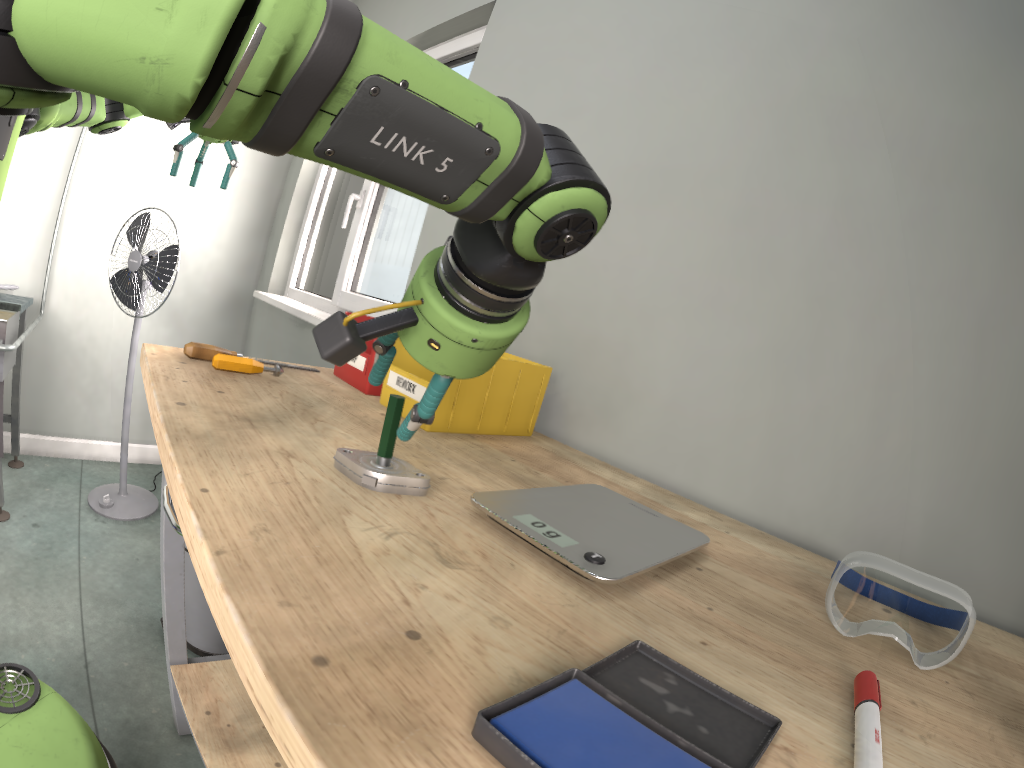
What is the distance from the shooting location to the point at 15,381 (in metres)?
1.43

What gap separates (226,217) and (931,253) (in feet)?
8.40

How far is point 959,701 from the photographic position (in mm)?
237

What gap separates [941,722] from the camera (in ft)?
0.70

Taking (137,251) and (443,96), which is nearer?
(443,96)

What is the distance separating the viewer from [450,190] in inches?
8.49

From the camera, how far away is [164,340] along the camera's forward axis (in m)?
2.02

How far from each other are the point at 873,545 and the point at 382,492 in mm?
604

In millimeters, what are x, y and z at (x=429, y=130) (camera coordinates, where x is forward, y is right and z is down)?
(182, -32, -100)

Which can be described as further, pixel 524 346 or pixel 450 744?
pixel 524 346

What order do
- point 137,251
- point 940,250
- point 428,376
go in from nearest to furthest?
1. point 940,250
2. point 428,376
3. point 137,251

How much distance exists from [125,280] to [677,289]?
189.4cm

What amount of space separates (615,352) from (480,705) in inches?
27.25

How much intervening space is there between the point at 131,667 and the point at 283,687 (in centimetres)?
131.8

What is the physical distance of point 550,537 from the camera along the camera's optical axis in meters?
0.41

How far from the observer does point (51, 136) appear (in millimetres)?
1367

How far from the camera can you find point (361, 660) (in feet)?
0.73

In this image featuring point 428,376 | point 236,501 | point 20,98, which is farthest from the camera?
point 428,376

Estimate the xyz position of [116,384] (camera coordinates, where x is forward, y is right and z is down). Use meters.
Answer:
(1.895, -1.855, 0.002)

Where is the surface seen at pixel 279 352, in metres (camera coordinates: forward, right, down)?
(1.937, -0.950, -0.129)

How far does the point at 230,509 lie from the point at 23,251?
229.5 cm

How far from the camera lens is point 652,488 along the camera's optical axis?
2.406 ft

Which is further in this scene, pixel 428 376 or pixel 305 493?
pixel 428 376
